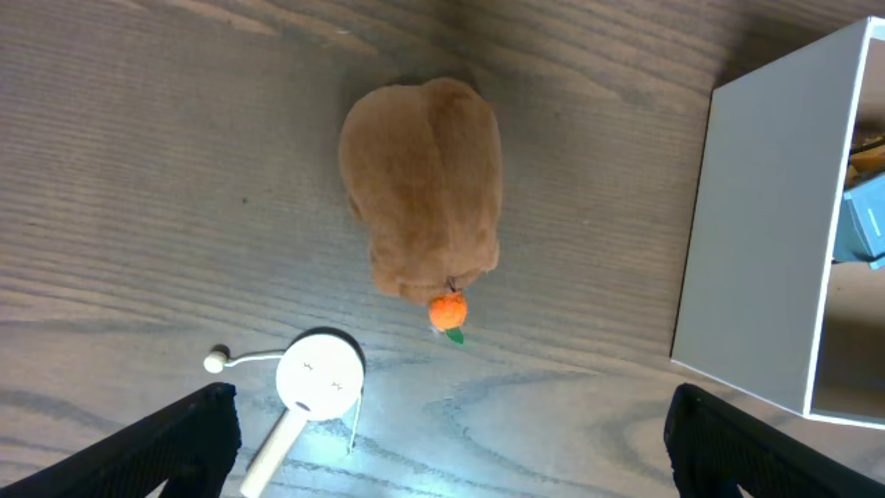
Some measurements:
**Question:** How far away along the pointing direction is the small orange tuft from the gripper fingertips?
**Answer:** 12.7 cm

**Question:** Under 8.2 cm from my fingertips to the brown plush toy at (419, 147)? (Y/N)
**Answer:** N

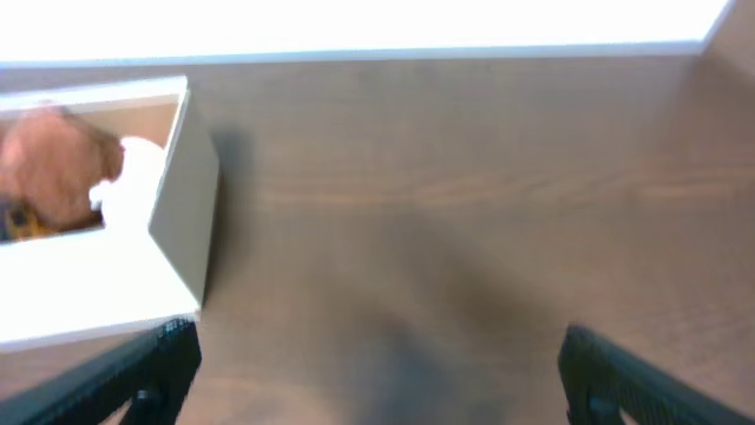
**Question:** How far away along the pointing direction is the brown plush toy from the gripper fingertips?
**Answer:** 22.1 cm

